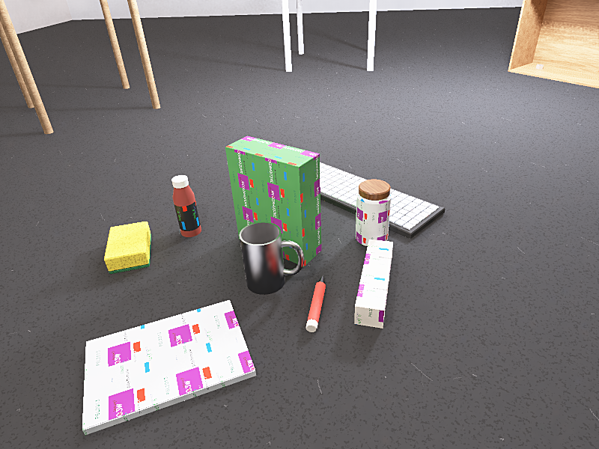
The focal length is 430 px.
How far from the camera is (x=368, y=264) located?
2.357 ft

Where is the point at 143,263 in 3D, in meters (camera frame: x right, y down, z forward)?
(-0.292, 0.074, 0.796)

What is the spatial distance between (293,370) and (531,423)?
0.989ft

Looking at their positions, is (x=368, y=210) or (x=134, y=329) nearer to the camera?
(x=134, y=329)

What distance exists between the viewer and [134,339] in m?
0.639

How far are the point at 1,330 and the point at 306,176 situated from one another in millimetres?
549

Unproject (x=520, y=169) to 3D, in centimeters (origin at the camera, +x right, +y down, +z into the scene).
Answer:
(55.3, -13.8, 106.7)

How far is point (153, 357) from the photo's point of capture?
60.9cm

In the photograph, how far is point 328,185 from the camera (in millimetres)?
1005

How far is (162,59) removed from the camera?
2.365 meters

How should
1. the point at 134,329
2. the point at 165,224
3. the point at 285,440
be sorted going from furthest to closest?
1. the point at 165,224
2. the point at 134,329
3. the point at 285,440

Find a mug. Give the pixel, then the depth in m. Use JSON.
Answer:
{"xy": [266, 257], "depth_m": 0.683}

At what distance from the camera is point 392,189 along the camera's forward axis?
0.975m

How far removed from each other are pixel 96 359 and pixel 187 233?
324 mm

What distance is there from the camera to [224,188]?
105.5 centimetres

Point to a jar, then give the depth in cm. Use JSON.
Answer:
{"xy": [373, 211], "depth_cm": 77.2}

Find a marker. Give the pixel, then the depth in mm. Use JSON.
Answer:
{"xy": [316, 306], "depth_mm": 672}

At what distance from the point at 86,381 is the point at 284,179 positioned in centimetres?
41.2

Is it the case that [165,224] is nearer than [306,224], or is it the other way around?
[306,224]

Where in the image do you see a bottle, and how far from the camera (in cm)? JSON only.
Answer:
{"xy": [186, 207], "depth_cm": 84.3}

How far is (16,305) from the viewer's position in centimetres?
73.0
